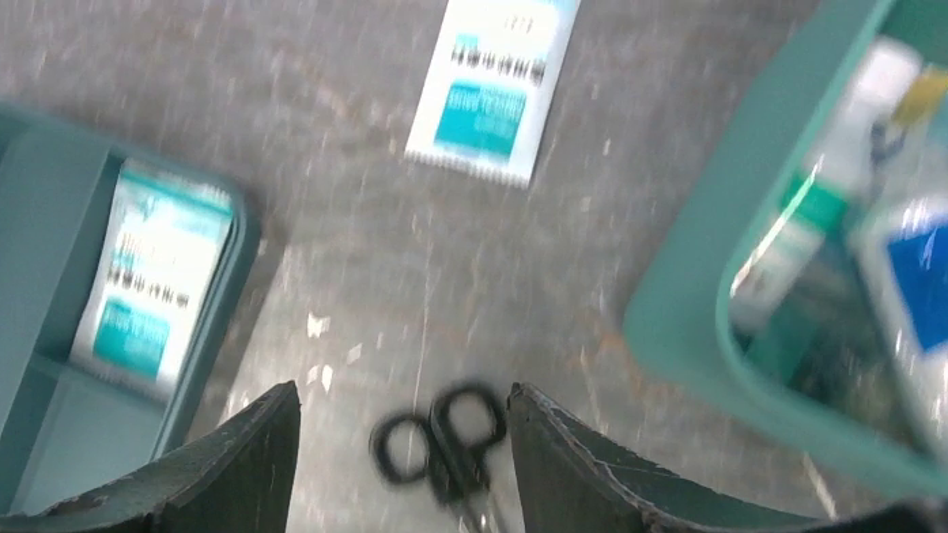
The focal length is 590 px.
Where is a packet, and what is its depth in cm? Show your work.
Position in the image: (502, 44)
Endpoints: (431, 61), (551, 95)
Apparent size = sqrt((551 - 431)^2 + (95 - 61)^2) = 125 px
Real size ≈ 5.8 cm
Depth = focal length * real size / apparent size = 590 * 5.8 / 125 = 27.4 cm
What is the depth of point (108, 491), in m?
0.083
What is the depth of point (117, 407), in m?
0.289
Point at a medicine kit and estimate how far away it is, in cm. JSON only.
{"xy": [82, 254], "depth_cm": 27.6}
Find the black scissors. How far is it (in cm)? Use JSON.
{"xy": [453, 469], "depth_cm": 26.2}
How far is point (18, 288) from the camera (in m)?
0.298
